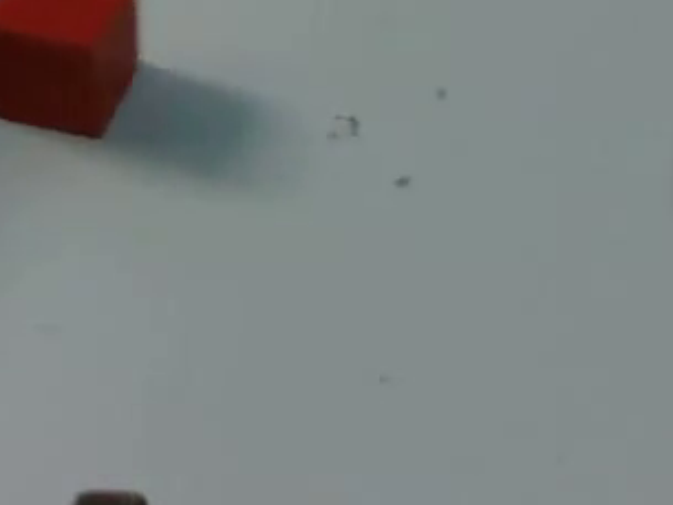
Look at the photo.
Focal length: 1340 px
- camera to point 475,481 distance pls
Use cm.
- Approximately 44.9 cm
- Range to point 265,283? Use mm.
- Approximately 498 mm
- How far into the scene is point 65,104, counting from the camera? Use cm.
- Approximately 53.1 cm
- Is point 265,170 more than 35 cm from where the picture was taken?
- Yes
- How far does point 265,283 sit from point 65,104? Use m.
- Approximately 0.114 m
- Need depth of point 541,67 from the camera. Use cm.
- Approximately 58.4 cm
